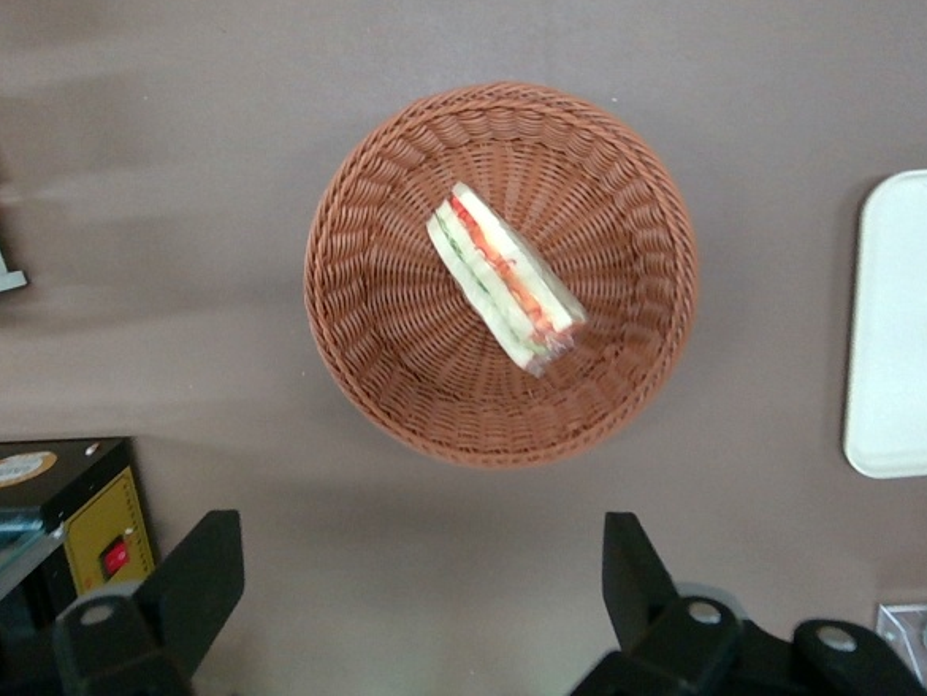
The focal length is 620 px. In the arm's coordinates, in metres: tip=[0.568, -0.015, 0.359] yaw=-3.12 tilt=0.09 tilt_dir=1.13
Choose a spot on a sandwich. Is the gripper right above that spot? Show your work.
Sandwich: pixel (503, 278)
Spot straight below the gripper: (468, 306)
Error right in the image ≈ 0.023 m
Error up in the image ≈ 0.020 m
Image right, in the arm's axes = (cos(yaw), sin(yaw)) = (cos(-3.12), sin(-3.12)) = (-1.000, -0.022)
Image up, in the arm's axes = (-sin(yaw), cos(yaw)) = (0.022, -1.000)
Move = error right × image right + error up × image up = 0.023 × (-1.000, -0.022) + 0.020 × (0.022, -1.000) = (-0.023, -0.021) m
Target = tip + move = (0.568, -0.015) + (-0.023, -0.021) = (0.545, -0.036) m
Length of the move = √((-0.023)² + (-0.021)²) = 0.031 m
Lined up (within 0.02 m)? 0.031 ≥ 0.02, so no
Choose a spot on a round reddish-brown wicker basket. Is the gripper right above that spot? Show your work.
Round reddish-brown wicker basket: pixel (360, 333)
Spot straight below the gripper: (468, 306)
Error right in the image ≈ -0.091 m
Error up in the image ≈ -0.037 m
Image right, in the arm's axes = (cos(yaw), sin(yaw)) = (cos(-3.12), sin(-3.12)) = (-1.000, -0.022)
Image up, in the arm's axes = (-sin(yaw), cos(yaw)) = (0.022, -1.000)
Move = error right × image right + error up × image up = -0.091 × (-1.000, -0.022) + (-0.037) × (0.022, -1.000) = (0.090, 0.039) m
Target = tip + move = (0.568, -0.015) + (0.090, 0.039) = (0.658, 0.024) m
Length of the move = √(0.090² + 0.039²) = 0.098 m
Lined up (within 0.02 m)? 0.098 ≥ 0.02, so no
